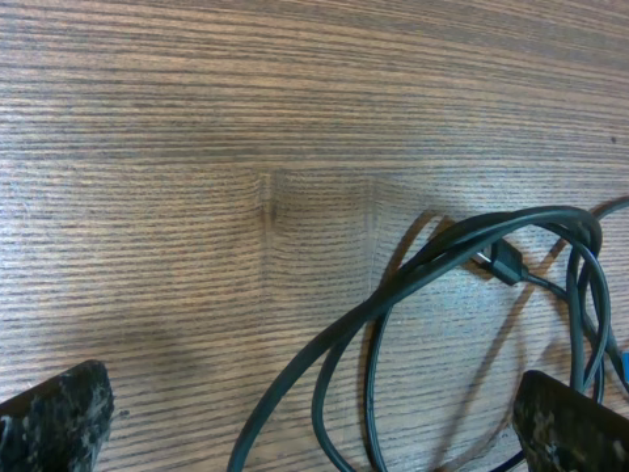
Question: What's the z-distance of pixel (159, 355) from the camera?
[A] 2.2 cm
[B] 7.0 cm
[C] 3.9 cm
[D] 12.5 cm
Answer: [D]

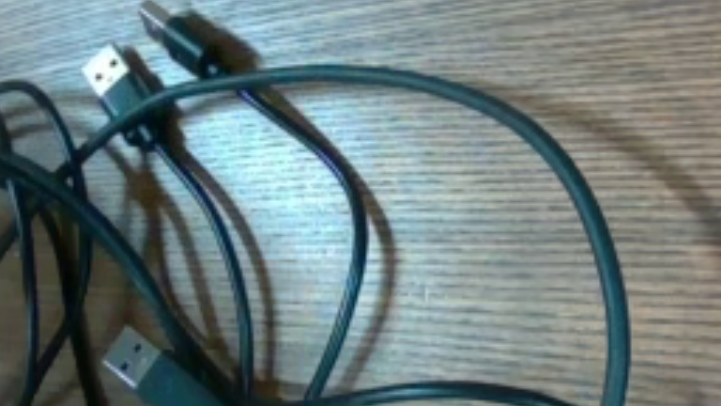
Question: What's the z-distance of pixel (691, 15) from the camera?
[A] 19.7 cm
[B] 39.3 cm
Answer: [A]

